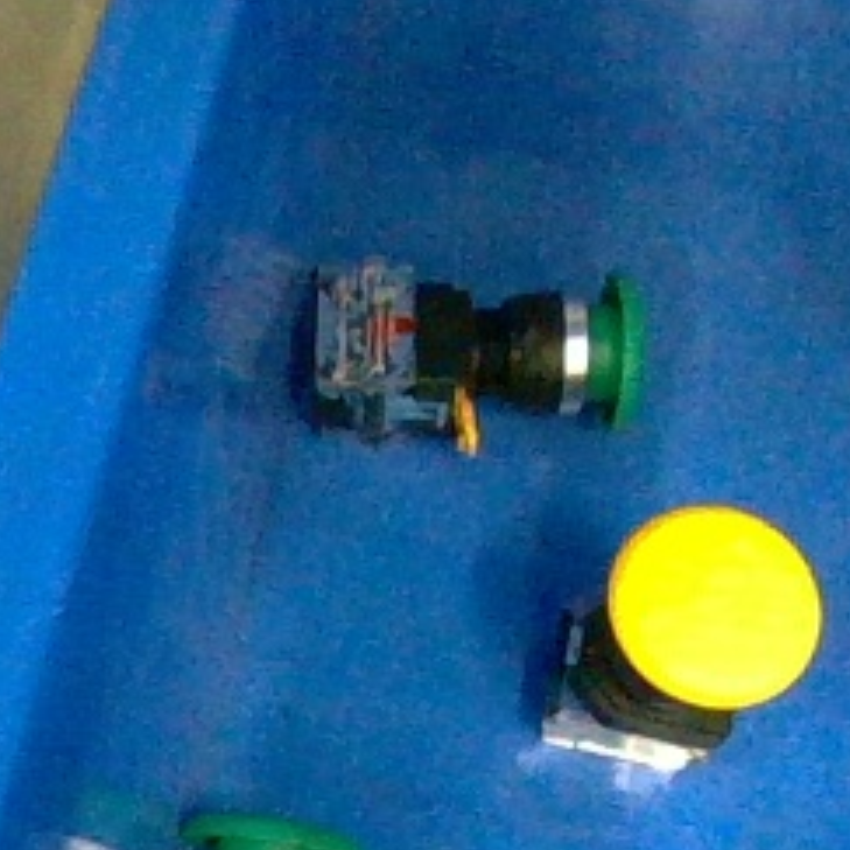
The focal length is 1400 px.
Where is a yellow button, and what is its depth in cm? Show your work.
Location: (708, 592)
Endpoints: (610, 608), (820, 608)
Apparent span = 820 - 610 = 210 px
True span: about 3.4 cm
Depth = focal length * true span / apparent span = 1400 * 3.4 / 210 = 22.7 cm
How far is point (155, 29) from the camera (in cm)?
19.0
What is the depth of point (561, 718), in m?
0.287
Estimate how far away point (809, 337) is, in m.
0.342
